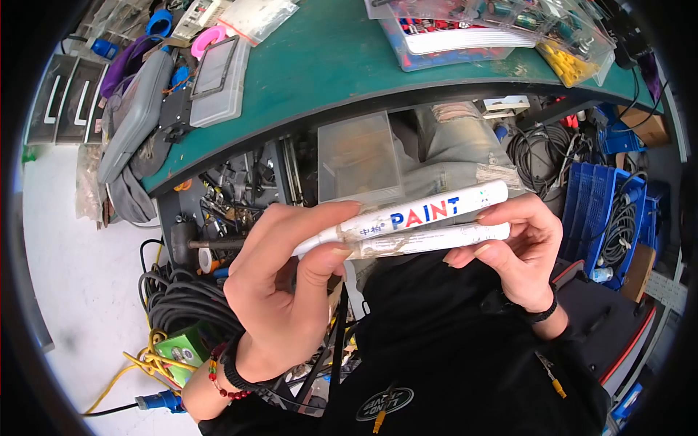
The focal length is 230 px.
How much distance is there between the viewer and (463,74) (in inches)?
6.16

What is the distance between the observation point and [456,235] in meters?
0.130

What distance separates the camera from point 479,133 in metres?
0.379

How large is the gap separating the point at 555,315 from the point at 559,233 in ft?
0.581

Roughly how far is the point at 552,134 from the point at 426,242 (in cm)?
114.6

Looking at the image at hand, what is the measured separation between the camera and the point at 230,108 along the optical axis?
0.165m

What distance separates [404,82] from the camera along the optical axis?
16.5cm

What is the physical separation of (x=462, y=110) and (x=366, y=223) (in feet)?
1.288

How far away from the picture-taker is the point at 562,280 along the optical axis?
0.533 metres

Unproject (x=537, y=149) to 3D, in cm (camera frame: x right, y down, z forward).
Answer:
(94.7, -33.3, 85.0)

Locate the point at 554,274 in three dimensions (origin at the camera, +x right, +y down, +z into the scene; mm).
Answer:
(860, 269, 655)

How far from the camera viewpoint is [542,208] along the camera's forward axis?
0.392 ft

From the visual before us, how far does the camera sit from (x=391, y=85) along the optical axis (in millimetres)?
167

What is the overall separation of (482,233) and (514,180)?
338mm

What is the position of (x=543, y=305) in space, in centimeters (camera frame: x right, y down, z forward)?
(19.6, 9.7, 15.6)

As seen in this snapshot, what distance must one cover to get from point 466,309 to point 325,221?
0.793ft

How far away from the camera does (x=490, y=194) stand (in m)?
0.112
